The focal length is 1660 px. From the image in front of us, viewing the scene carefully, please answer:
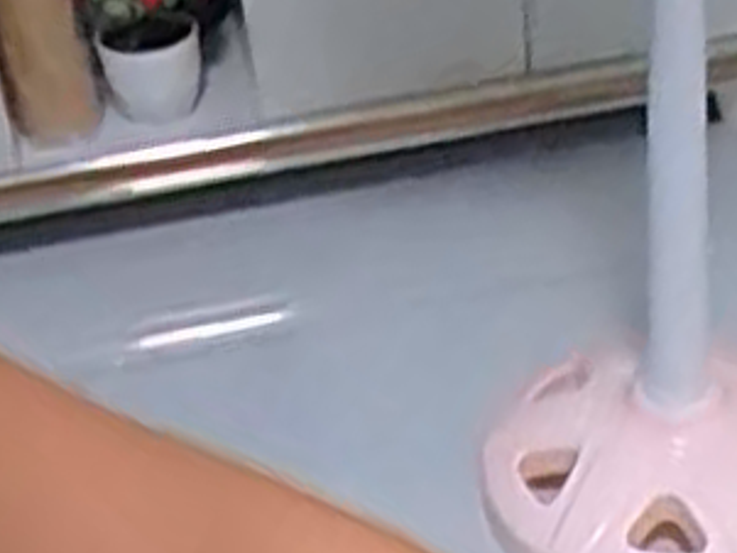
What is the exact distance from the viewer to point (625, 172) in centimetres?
148.8

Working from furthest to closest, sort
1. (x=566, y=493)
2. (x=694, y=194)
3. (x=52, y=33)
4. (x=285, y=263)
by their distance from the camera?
(x=285, y=263)
(x=52, y=33)
(x=566, y=493)
(x=694, y=194)

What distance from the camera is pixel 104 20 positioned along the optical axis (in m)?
1.476

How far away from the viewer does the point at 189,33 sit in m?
1.469

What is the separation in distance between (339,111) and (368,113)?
1.10 inches

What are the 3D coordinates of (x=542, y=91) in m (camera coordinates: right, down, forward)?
(0.156, -0.166, 1.481)

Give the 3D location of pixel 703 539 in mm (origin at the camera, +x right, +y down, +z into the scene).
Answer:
(223, 175, 1100)

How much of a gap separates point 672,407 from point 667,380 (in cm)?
2.7

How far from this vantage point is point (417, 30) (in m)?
1.449

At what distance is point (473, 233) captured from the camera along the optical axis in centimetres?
154.9

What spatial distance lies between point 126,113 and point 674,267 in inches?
24.83

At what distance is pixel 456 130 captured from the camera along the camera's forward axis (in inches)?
60.00

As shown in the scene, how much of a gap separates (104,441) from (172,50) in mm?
1131

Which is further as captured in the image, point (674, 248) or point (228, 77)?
point (228, 77)

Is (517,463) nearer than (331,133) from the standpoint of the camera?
Yes

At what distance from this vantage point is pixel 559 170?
1.516 m

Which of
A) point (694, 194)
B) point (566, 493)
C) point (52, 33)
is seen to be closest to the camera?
point (694, 194)

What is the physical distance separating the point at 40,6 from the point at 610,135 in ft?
1.695

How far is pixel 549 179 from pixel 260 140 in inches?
10.57

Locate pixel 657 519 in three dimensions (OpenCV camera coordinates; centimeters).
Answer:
(19.4, 16.4, 111.2)

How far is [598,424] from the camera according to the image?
3.844 feet

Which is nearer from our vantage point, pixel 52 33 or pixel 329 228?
pixel 52 33

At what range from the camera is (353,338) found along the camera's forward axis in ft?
5.162
